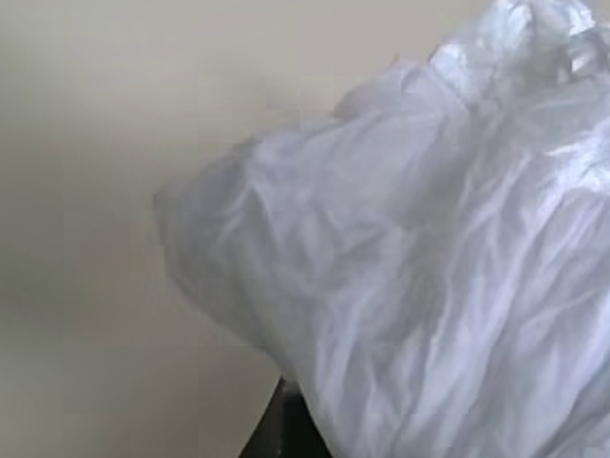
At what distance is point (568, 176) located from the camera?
0.073 m

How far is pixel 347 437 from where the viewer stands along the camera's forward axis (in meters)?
0.063

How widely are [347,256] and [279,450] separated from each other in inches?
0.68

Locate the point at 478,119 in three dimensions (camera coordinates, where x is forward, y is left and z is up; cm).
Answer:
(8.2, -1.7, 1.0)

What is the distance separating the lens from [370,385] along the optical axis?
0.211ft

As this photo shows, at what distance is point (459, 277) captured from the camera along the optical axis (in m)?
0.068

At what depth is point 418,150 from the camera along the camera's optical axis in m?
0.080

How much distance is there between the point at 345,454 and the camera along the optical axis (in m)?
0.063

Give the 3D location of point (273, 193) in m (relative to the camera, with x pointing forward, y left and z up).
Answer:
(0.076, 0.003, 0.003)

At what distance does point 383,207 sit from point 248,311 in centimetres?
1.5

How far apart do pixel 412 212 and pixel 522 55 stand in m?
0.028

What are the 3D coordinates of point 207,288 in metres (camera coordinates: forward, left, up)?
(0.077, 0.009, -0.006)

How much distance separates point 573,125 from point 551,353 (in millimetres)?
23

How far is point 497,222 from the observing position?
71 mm

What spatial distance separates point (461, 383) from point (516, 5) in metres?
0.050

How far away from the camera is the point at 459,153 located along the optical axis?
7.8 cm

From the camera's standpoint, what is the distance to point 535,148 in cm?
7.4
